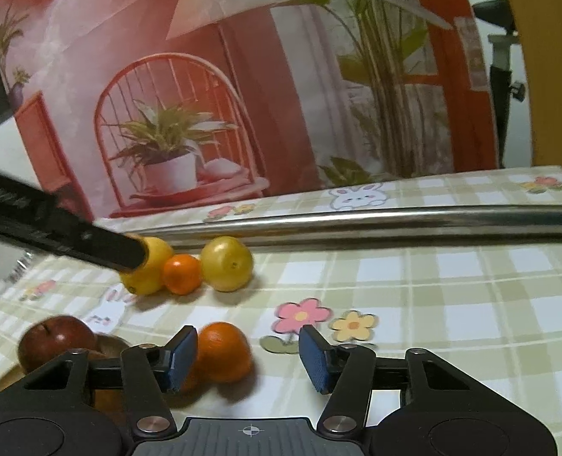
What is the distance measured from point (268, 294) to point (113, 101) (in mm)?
670

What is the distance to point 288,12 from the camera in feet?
1.661

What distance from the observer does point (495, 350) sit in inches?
5.65

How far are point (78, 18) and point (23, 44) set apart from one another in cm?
25.4

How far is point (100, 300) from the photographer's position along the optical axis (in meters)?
0.317

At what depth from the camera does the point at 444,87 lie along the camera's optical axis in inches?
19.99

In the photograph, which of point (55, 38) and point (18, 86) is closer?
point (55, 38)

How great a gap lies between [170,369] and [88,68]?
0.823m

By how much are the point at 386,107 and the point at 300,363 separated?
52.9cm

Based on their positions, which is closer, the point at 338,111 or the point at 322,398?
the point at 322,398

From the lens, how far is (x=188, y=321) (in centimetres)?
24.9

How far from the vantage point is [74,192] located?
0.801 meters

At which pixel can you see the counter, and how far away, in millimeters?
[432, 300], 198 millimeters

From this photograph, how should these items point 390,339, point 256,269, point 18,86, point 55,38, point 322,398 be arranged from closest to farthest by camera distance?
point 322,398, point 390,339, point 256,269, point 55,38, point 18,86

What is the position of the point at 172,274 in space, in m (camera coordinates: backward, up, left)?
(-0.275, -0.042, 0.098)

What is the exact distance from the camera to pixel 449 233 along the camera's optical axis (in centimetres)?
24.6

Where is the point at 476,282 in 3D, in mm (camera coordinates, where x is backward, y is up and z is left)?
(-198, -36, -144)

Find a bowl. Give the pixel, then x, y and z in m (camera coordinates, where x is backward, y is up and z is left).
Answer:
(111,345), at (-0.194, -0.084, 0.121)

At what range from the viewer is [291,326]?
0.710ft
